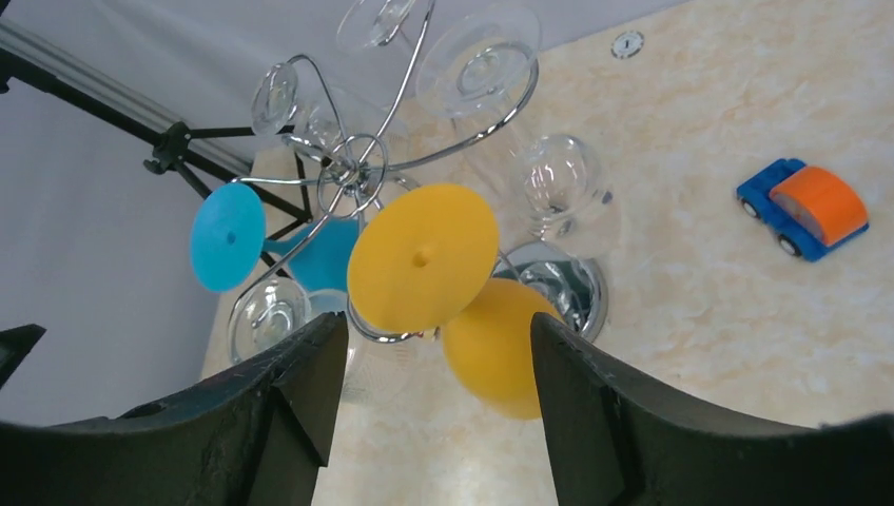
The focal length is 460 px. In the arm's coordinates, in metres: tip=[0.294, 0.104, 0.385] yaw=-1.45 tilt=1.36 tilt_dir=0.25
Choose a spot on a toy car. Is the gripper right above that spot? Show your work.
Toy car: pixel (796, 195)
Going straight down, the gripper lands at: (643, 422)
Gap right in the image: about 0.161 m
Gap up in the image: about 0.159 m
Image right, in the arm's axes = (cos(yaw), sin(yaw)) = (cos(-1.45), sin(-1.45)) = (0.121, -0.993)
Image up, in the arm's axes = (-sin(yaw), cos(yaw)) = (0.993, 0.121)
Move = gap right * image right + gap up * image up = 0.161 * (0.121, -0.993) + 0.159 * (0.993, 0.121) = (0.177, -0.141) m
New position = tip + move = (0.294, 0.104) + (0.177, -0.141) = (0.471, -0.037) m
Distance to move = sqrt(0.177^2 + (-0.141)^2) = 0.226 m
Lined up (within 0.02 m)? 0.226 >= 0.02, so no
